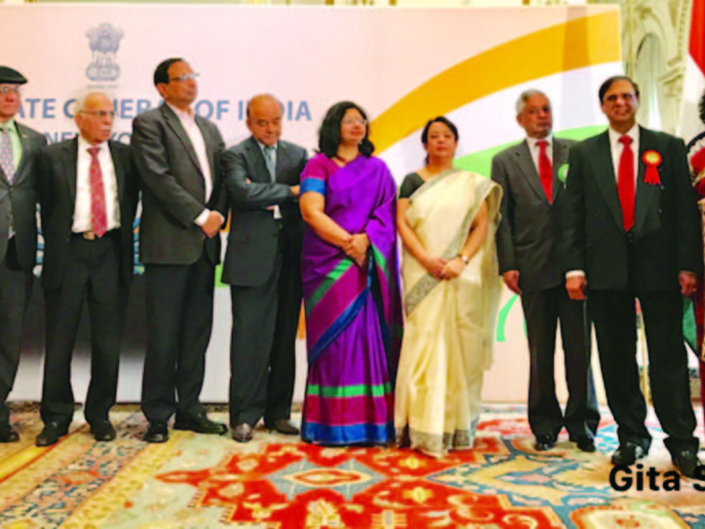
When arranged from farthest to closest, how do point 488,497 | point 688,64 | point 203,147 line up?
point 688,64 → point 203,147 → point 488,497

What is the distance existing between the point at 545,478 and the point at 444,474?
0.36m

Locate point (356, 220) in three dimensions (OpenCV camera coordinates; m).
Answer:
(0.02, -0.19, 3.14)

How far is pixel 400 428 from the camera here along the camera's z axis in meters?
3.01

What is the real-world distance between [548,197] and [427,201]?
1.86ft

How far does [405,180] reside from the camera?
318 centimetres

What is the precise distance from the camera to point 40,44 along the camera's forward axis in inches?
165

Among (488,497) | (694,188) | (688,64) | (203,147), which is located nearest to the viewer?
(488,497)

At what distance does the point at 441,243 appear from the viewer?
3.05 meters

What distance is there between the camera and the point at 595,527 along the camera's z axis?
1967mm

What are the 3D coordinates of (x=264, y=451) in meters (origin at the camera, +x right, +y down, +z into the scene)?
(-0.37, 0.78, 2.98)

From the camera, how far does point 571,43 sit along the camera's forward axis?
4.18 m

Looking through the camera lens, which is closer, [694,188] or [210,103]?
[694,188]

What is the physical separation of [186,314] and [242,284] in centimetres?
34

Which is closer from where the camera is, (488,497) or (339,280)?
(488,497)

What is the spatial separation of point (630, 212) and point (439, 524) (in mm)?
1438

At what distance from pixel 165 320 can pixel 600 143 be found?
2040mm

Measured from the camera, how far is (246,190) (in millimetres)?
3210

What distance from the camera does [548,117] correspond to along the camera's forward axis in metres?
3.24

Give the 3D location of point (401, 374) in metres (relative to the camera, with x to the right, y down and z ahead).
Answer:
(0.21, 0.47, 3.03)

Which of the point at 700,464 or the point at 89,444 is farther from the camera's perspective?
the point at 89,444

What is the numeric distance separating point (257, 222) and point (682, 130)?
7.73ft

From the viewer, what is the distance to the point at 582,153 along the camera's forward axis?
2860 mm
